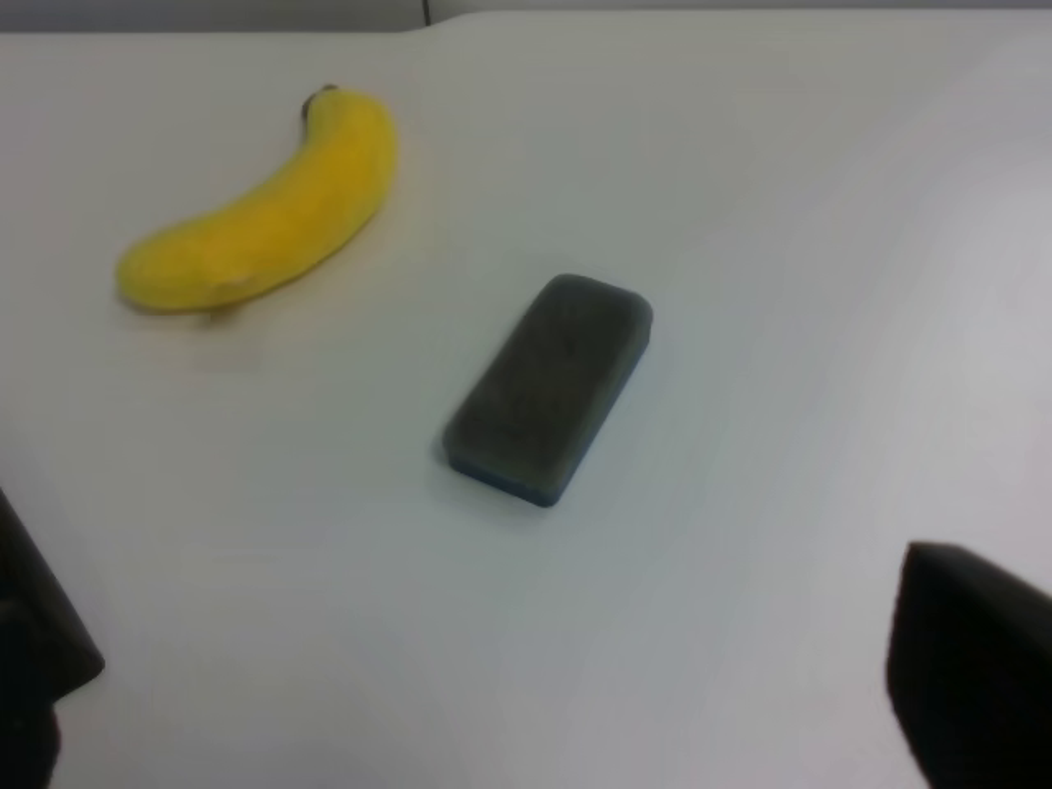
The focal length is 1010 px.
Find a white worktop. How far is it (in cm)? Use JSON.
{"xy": [789, 247], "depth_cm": 50.3}
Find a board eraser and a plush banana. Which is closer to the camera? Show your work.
Board eraser: pixel (551, 387), depth ~ 43.4 cm
Plush banana: pixel (265, 204), depth ~ 48.9 cm
Comparison: 43.4 < 48.9
Closer: board eraser
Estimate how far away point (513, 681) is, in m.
0.377
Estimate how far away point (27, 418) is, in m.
0.449
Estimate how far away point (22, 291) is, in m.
0.492
